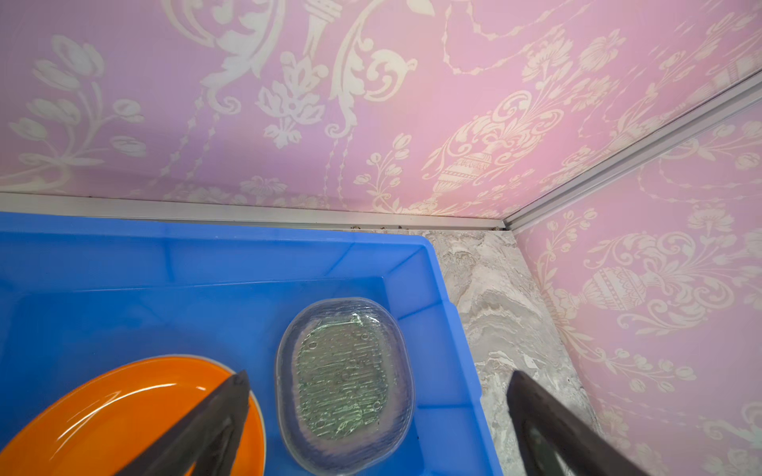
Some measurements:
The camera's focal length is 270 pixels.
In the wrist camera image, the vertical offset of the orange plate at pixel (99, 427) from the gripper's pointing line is 10.1 centimeters down.
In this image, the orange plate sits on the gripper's left.
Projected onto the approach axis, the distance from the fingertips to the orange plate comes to 4.2 centimeters.
